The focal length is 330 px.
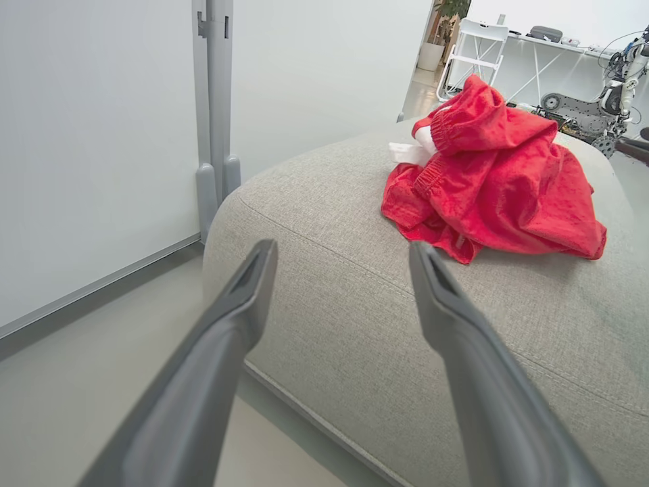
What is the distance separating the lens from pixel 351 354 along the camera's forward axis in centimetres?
33.1

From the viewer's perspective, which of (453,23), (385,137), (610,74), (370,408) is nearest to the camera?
(370,408)

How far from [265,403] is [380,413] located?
0.845 ft

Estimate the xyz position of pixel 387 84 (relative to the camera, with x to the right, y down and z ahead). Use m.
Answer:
(0.230, -0.580, 1.172)

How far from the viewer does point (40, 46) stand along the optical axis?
371 mm

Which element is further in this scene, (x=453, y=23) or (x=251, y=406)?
(x=453, y=23)

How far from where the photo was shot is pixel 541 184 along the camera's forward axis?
0.293 m

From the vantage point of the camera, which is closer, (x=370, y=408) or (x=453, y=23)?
(x=370, y=408)

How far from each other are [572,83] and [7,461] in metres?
3.998

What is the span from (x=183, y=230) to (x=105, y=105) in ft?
0.940

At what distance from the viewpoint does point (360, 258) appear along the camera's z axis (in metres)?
0.331

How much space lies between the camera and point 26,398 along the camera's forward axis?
470 millimetres

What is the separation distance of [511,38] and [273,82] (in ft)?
10.490

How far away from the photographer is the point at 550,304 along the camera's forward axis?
29.2 centimetres

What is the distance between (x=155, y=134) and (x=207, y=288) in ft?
0.955

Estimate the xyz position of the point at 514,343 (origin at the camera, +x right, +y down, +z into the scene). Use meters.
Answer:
(0.162, 0.085, 0.274)

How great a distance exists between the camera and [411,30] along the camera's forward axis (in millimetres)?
1142

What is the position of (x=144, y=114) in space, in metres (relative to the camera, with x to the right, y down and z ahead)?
(-0.285, -0.205, 0.515)

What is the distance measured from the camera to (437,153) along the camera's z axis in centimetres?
31.5

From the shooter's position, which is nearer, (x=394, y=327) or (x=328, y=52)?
(x=394, y=327)

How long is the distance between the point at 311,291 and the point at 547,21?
3.682 metres

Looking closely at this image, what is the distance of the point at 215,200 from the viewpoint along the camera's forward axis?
0.710 m

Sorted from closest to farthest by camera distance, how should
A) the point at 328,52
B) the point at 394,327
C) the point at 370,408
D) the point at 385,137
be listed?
1. the point at 394,327
2. the point at 370,408
3. the point at 385,137
4. the point at 328,52
